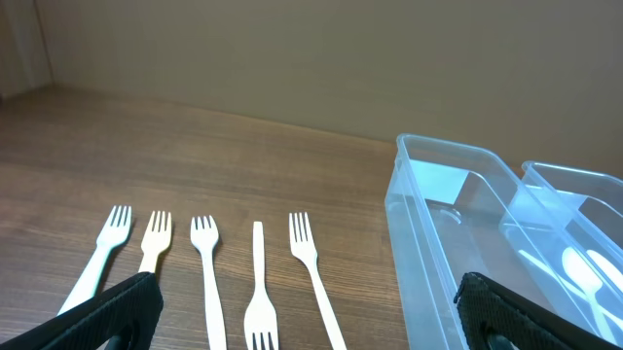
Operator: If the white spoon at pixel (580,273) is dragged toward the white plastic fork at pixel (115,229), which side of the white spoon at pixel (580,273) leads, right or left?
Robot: Left
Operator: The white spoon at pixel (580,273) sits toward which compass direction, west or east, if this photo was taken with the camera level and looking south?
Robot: West
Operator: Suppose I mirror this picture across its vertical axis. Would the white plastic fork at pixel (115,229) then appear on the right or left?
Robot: Right
